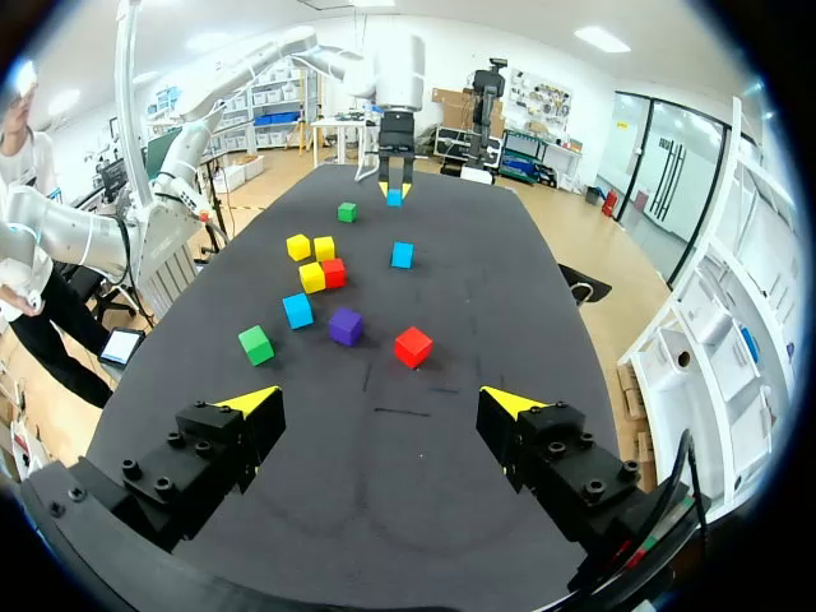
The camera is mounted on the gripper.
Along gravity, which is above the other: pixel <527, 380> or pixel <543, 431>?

Pixel <543, 431>.

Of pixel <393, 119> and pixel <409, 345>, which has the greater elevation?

Pixel <393, 119>.

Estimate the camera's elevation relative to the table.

261 mm.

